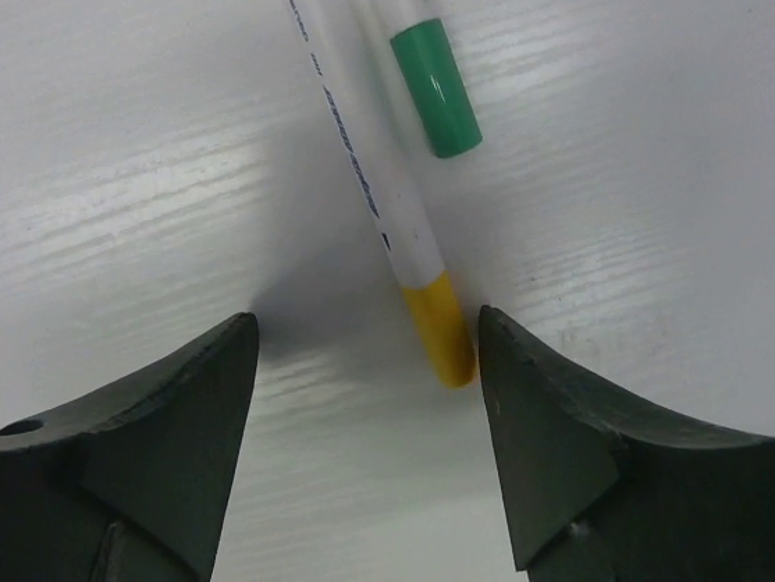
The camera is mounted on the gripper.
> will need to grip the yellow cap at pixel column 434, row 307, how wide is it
0.012m
